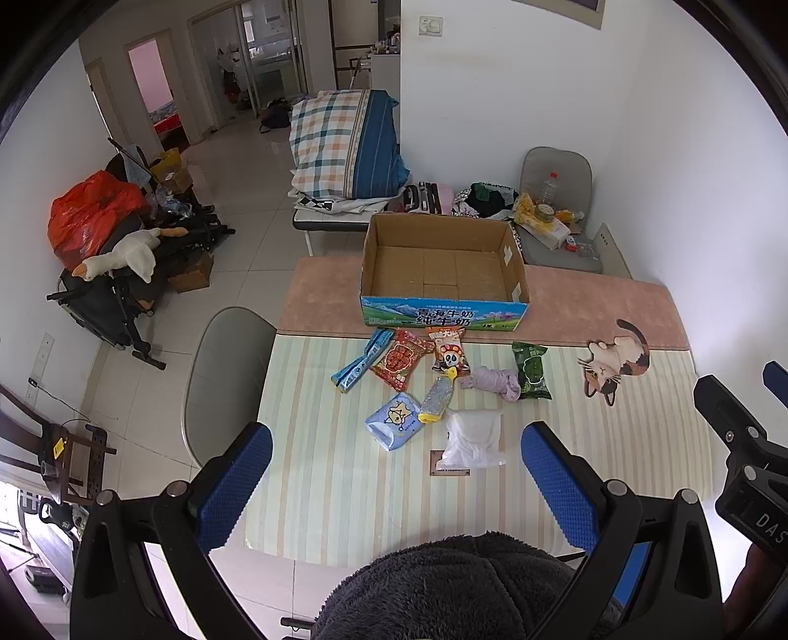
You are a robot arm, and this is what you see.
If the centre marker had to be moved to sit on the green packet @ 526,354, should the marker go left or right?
Right.

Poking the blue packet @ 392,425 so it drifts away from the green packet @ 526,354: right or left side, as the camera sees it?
Right.

